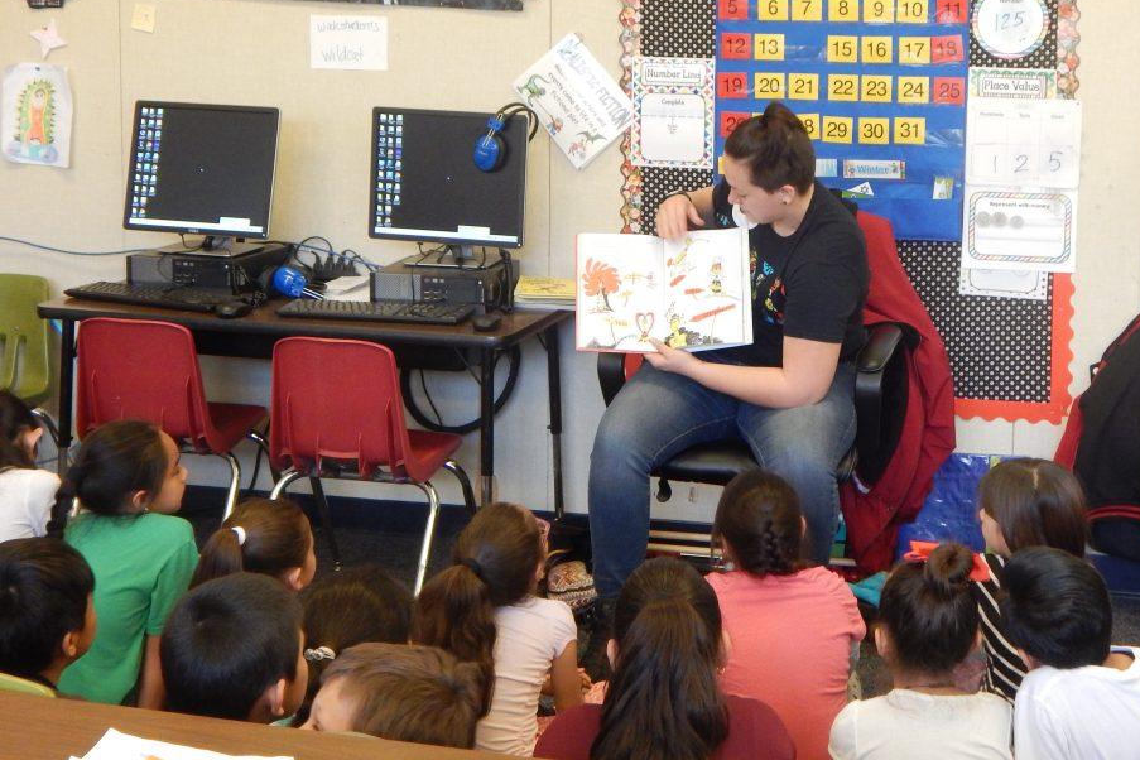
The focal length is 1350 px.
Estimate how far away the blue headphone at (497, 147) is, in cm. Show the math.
Edges: (474, 164), (531, 109)
Physical span across the view ≈ 20.9 cm
Span in pixels = √((531 - 474)² + (164 - 109)²) = 79 px
Depth = focal length × physical span / span in pixels = 1350 × 20.9 / 79 = 357.2 cm
